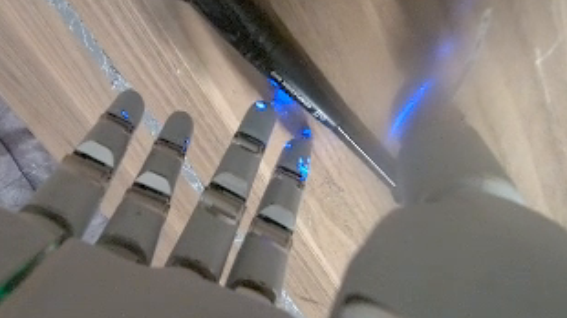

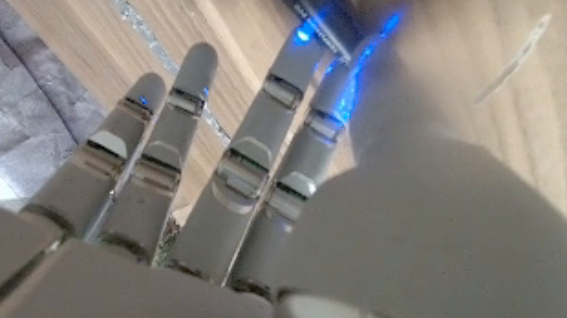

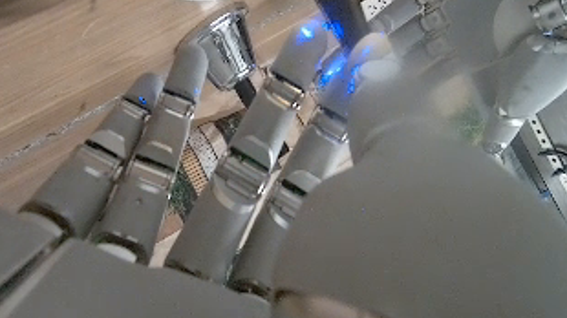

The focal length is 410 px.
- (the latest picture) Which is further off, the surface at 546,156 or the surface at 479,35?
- It's the surface at 546,156.
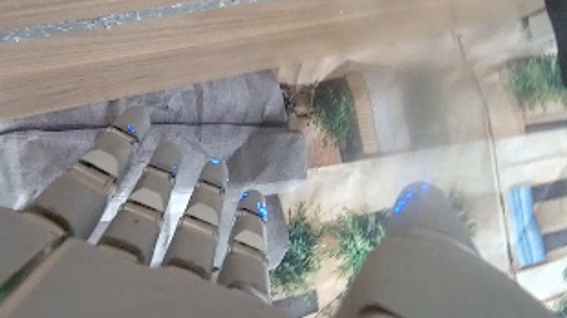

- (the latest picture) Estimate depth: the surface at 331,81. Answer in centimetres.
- 64.2 cm.
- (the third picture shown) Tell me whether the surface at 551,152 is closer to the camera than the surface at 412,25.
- No.
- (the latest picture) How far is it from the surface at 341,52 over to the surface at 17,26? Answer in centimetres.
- They're about 48.1 cm apart.
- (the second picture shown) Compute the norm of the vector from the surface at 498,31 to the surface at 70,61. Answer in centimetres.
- They're about 42.3 cm apart.
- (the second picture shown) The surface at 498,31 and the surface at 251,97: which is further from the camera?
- The farther one is the surface at 251,97.
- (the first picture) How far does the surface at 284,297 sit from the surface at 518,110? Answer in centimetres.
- Close to 25.4 cm.
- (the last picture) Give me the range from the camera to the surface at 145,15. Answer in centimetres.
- Estimated at 29.3 cm.
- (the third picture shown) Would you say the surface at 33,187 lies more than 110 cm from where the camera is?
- No.
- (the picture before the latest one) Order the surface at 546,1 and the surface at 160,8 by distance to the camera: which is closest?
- The surface at 160,8 is closest.
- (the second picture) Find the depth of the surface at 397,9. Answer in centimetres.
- Roughly 13.4 cm from the viewpoint.
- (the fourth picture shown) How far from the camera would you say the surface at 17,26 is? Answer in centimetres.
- It's about 24.5 cm away.
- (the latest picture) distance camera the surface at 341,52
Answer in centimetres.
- I'd estimate 64.6 cm.
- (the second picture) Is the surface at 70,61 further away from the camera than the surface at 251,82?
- Yes.
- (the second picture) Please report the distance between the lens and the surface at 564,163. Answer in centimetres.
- The camera is 14.3 cm from the surface at 564,163.
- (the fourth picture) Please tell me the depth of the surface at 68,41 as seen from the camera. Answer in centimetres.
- About 29.3 cm.
